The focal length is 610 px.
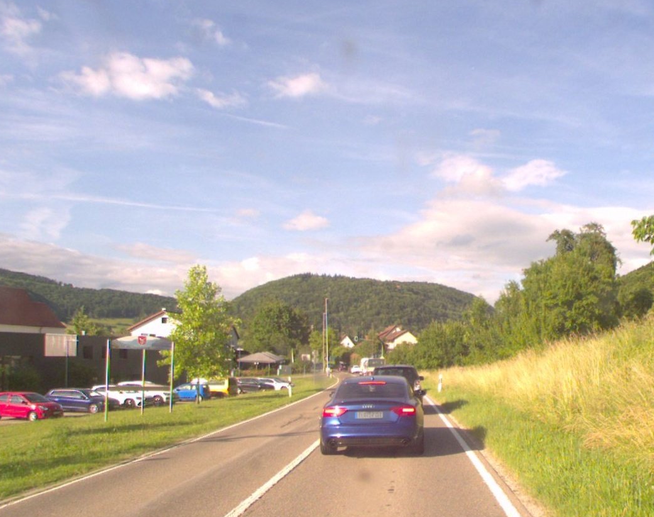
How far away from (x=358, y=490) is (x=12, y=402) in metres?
32.5

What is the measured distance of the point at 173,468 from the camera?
9428mm

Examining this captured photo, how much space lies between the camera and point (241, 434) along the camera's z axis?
14113mm

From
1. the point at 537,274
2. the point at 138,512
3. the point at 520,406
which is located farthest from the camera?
the point at 537,274

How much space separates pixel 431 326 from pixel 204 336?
138 feet

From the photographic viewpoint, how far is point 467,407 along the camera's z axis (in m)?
17.8

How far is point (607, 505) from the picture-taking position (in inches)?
206

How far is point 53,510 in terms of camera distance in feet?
22.4

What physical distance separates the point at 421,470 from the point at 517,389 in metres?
10.8

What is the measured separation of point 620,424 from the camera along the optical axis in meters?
9.04

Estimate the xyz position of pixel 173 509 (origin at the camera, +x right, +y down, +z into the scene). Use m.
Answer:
(-1.65, 2.72, 6.66)

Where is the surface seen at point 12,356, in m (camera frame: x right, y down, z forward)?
(-23.22, 7.60, 49.54)

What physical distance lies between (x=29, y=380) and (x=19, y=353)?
322 centimetres

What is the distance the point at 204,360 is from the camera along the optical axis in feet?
121

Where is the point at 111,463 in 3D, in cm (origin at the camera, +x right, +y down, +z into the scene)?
(-360, 347, 1061)

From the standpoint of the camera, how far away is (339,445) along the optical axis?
990 cm

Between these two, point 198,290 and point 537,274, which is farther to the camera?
point 537,274

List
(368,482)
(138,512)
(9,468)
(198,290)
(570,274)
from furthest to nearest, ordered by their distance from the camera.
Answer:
1. (570,274)
2. (198,290)
3. (9,468)
4. (368,482)
5. (138,512)

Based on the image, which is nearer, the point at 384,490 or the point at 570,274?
the point at 384,490

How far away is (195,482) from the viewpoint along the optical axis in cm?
822

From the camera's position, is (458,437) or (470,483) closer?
(470,483)

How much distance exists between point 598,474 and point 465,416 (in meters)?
10.2

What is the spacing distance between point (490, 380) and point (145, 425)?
12958 mm
